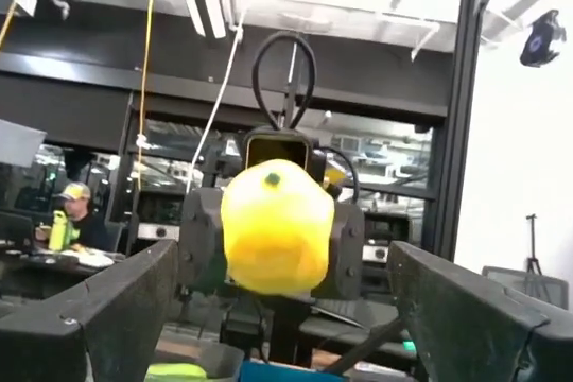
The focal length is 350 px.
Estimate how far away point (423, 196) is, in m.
3.421
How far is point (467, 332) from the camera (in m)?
0.073
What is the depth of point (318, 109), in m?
3.535
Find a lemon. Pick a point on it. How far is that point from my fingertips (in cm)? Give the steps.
Where the fingertips would meet: pixel (286, 254), depth ≈ 11.0 cm
Lemon: pixel (276, 205), depth ≈ 12.8 cm
Ahead = object depth - fingertip depth = 12.8 - 11.0 = 1.8 cm
Right of the fingertips ≈ -0.2 cm
Down from the fingertips ≈ -1.5 cm
Distance = sqrt(ahead^2 + right^2 + down^2) = sqrt(1.8^2 + (-0.2)^2 + (-1.5)^2) = 2.4 cm
